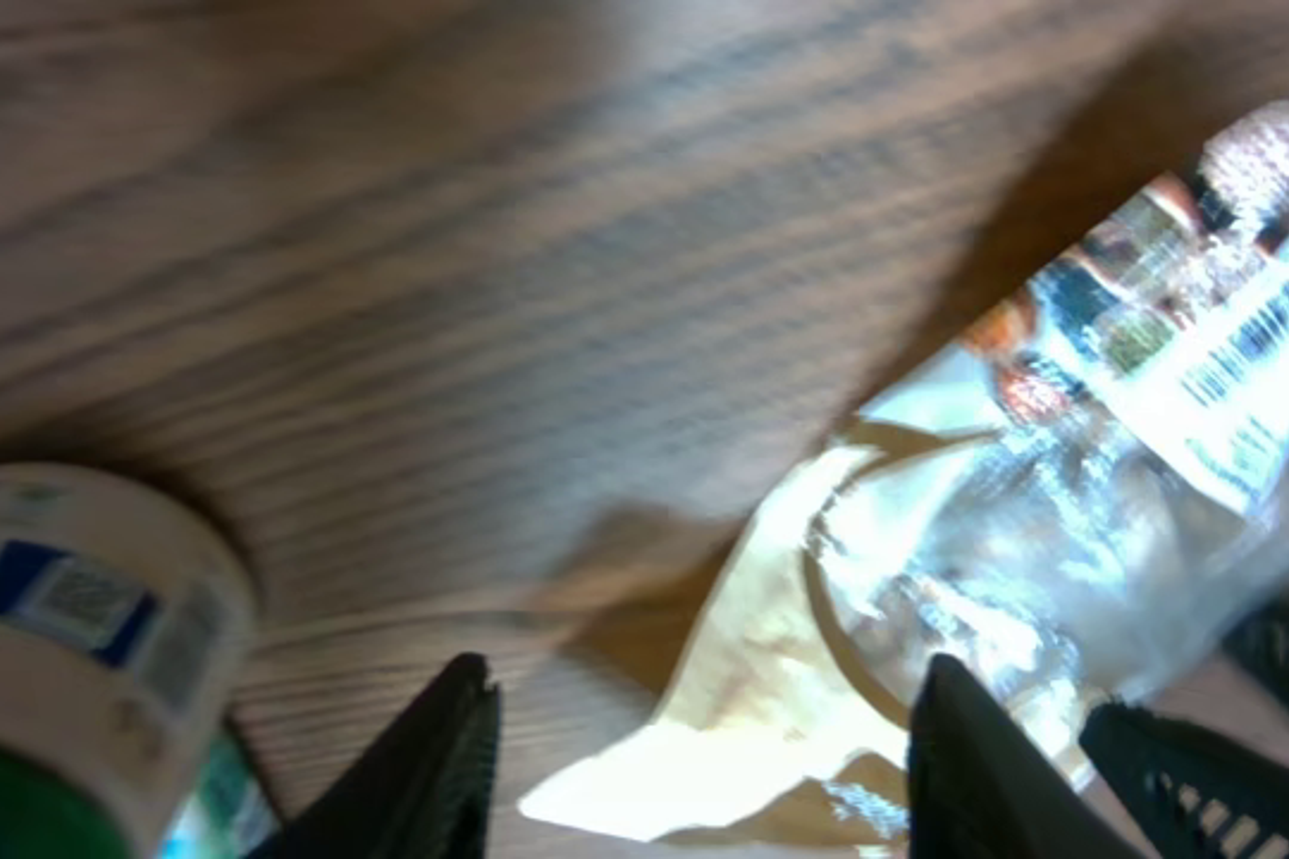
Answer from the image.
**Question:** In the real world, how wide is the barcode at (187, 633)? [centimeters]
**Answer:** 1.1 centimeters

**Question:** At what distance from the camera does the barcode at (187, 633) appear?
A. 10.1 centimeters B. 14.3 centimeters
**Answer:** B

